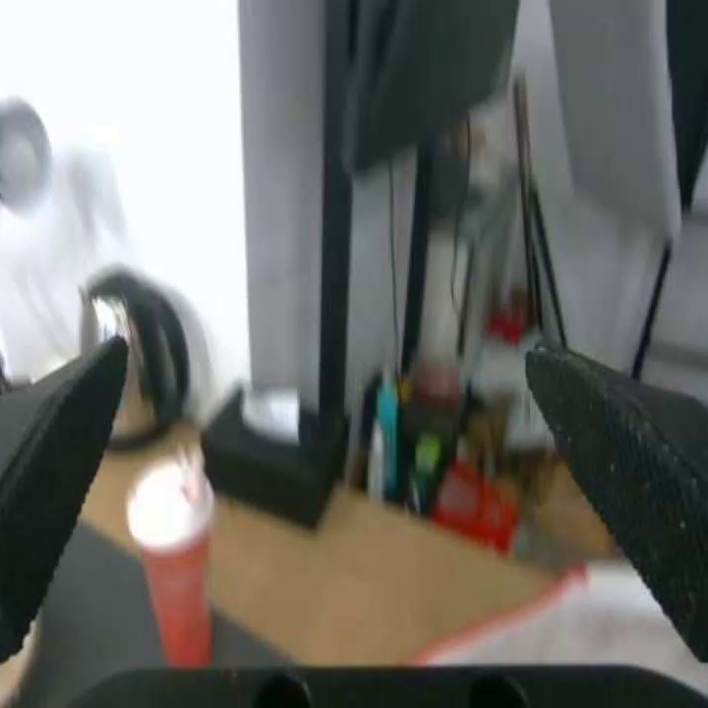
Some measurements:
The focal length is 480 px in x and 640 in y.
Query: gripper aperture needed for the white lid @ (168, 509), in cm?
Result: 8.9 cm
